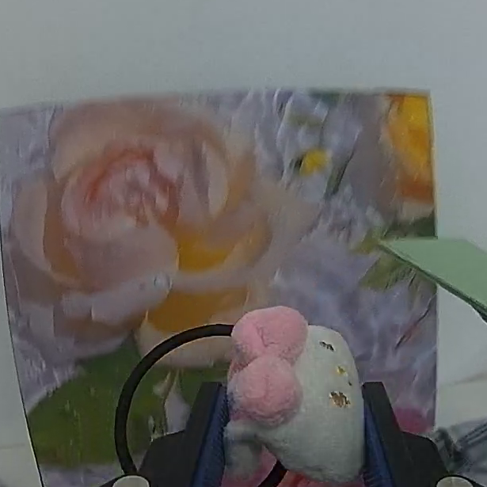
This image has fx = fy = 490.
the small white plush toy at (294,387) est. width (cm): 3
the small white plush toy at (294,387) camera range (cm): 10
